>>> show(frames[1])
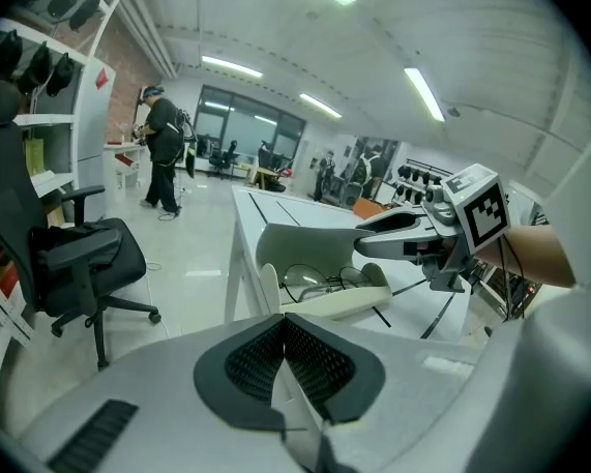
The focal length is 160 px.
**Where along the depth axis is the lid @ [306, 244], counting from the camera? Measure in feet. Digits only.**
0.6

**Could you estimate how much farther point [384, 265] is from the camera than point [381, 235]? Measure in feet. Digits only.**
0.4

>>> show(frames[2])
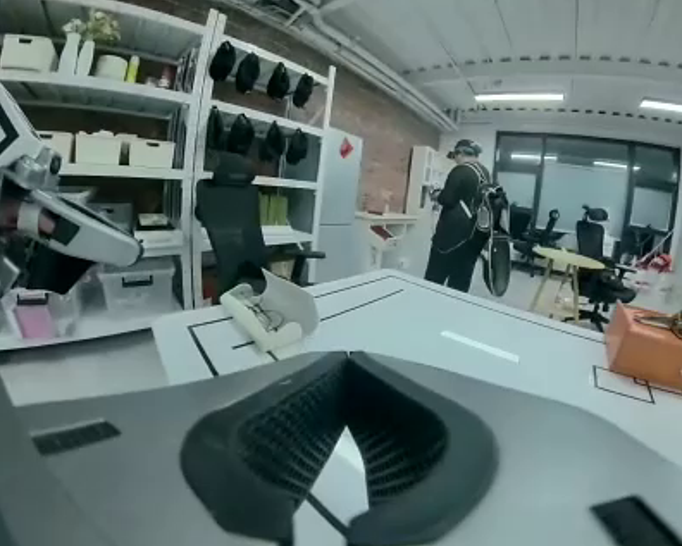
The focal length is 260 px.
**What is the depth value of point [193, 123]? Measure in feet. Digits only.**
3.9

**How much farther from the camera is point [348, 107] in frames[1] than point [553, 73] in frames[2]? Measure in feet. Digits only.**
4.4

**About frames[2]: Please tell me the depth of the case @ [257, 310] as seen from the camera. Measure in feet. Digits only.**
1.3

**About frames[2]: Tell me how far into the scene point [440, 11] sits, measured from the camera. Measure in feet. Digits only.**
5.3

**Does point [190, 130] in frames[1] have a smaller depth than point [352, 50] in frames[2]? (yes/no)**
Yes

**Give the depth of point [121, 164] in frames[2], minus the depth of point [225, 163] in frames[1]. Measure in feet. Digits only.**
-9.1

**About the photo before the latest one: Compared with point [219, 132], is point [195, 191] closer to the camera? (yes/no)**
Yes

